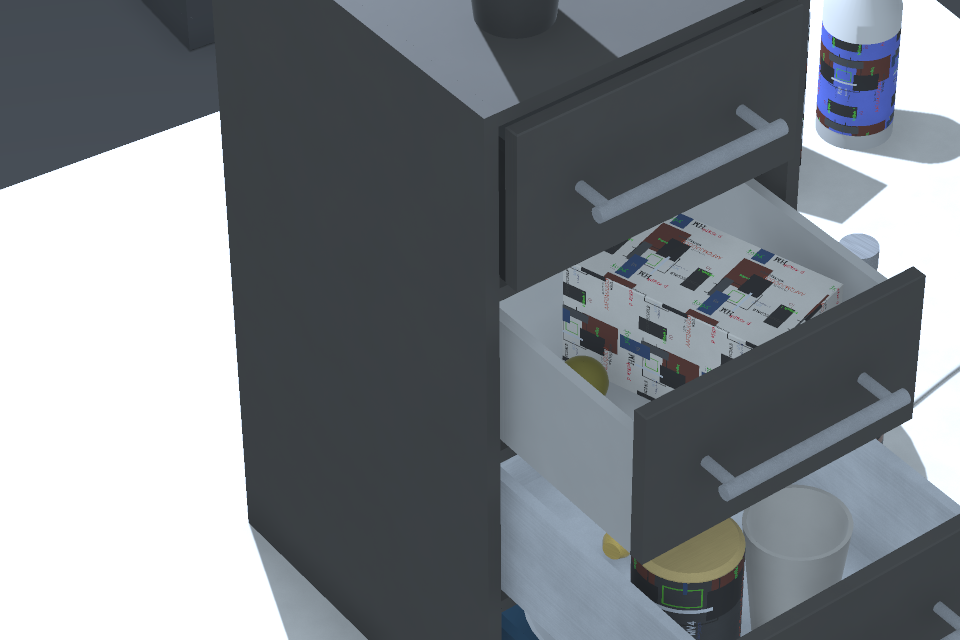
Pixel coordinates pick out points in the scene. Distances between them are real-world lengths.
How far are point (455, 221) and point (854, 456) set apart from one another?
35.7cm

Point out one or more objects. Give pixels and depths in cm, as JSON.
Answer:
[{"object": "cup", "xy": [793, 548], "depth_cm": 231.7}]

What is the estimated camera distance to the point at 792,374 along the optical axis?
7.156 feet

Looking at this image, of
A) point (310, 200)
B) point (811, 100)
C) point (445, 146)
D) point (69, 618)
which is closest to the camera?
point (445, 146)

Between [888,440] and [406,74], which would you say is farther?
[888,440]

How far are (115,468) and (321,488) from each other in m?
0.251

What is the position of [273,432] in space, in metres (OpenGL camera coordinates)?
(-0.151, -0.082, -2.537)

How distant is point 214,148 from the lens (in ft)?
9.864

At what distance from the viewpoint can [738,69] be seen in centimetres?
220.0

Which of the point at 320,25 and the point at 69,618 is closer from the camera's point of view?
the point at 320,25

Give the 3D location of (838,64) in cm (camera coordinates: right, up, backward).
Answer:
(30.5, 21.7, -294.7)

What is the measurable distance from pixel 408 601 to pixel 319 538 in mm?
115

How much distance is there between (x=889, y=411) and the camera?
2206 mm

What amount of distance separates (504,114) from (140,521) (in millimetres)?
669

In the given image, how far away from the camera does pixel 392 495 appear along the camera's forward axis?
2.412 m

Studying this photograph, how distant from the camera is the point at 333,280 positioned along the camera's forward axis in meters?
2.352

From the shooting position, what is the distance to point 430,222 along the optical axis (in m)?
2.203

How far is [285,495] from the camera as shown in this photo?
256.5 centimetres
